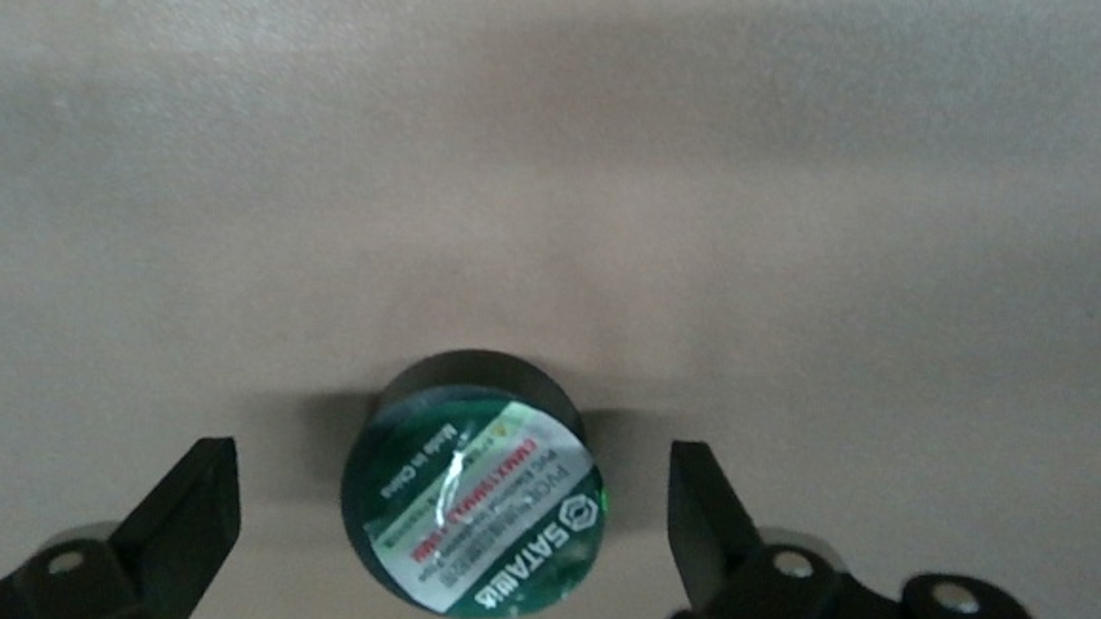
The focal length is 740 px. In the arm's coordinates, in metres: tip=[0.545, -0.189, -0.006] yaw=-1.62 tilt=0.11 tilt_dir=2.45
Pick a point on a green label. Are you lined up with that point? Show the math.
Green label: pixel (479, 511)
Spot straight below the gripper: (453, 489)
Gap right in the picture ≈ 0.008 m
Gap up in the picture ≈ 0.005 m (measured in the arm's xy plane; from this camera angle, the point appears below the landing spot)
Picture right, in the arm's axes = (cos(yaw), sin(yaw)) = (cos(-1.62), sin(-1.62)) = (-0.049, -0.999)
Picture up, in the arm's axes = (-sin(yaw), cos(yaw)) = (0.999, -0.049)
Move = gap right * picture right + gap up * picture up = 0.008 * (-0.049, -0.999) + 0.005 * (0.999, -0.049) = (0.005, -0.008) m
Goal = tip + move = (0.545, -0.189) + (0.005, -0.008) = (0.550, -0.197) m
Length of the move = sqrt(0.005^2 + (-0.008)^2) = 0.009 m
Lined up (within 0.02 m)? 0.009 < 0.02, so yes
